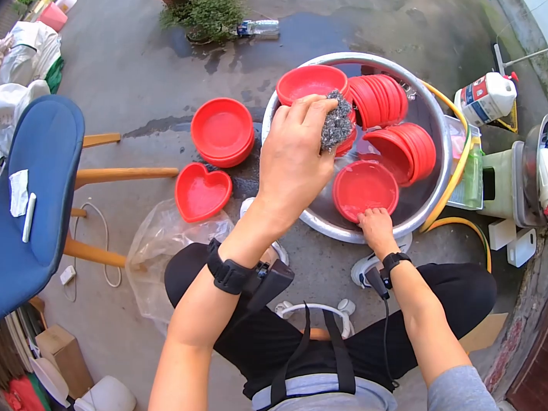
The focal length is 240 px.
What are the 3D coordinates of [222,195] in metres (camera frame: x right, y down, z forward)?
(-0.157, -0.032, 0.716)

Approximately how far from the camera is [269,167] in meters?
0.245

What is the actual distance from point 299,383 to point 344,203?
450 mm

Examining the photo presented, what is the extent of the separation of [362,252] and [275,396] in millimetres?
540

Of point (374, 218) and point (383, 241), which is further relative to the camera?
point (374, 218)

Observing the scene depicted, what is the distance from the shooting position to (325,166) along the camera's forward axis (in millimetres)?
248

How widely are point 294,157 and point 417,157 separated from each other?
0.469 m

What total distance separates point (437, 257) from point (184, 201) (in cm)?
89.8

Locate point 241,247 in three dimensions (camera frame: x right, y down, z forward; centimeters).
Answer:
(-3.3, 4.2, 24.1)

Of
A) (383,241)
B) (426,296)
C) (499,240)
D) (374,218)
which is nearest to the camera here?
(426,296)

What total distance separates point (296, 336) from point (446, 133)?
0.683 metres

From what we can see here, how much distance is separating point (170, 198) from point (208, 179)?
17.4cm

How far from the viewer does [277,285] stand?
10.46 inches

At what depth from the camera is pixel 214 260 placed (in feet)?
0.845

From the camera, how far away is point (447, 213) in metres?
0.692

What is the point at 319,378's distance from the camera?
34.4cm

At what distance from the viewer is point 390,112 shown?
1.837ft

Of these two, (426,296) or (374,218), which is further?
(374,218)

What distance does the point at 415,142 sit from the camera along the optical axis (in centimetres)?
53.6

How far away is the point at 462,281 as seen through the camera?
29.2cm

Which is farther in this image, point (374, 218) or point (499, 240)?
point (499, 240)

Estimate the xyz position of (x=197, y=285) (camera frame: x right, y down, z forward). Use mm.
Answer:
(-90, 91, 254)

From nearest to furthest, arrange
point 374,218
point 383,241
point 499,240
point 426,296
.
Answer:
1. point 426,296
2. point 383,241
3. point 374,218
4. point 499,240
